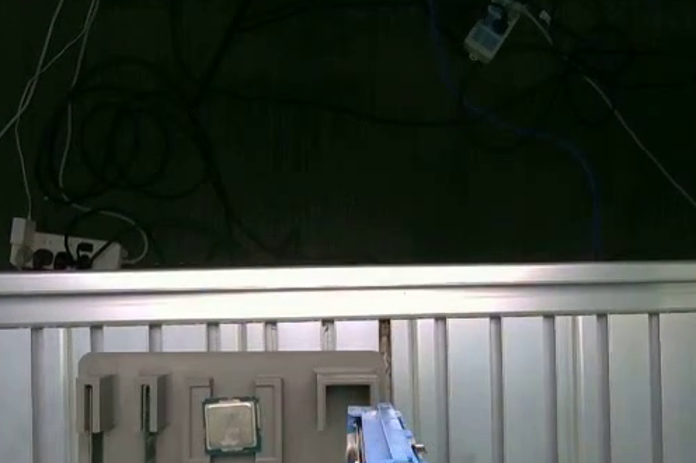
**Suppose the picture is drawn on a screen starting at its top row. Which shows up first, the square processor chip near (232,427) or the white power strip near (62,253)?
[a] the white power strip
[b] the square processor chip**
a

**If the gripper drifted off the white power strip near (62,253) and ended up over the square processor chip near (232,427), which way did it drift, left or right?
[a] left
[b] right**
b

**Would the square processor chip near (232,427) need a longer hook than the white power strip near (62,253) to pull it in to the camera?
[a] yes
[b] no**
b

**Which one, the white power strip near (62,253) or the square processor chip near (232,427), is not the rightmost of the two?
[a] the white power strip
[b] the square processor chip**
a

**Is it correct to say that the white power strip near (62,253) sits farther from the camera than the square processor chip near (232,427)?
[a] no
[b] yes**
b

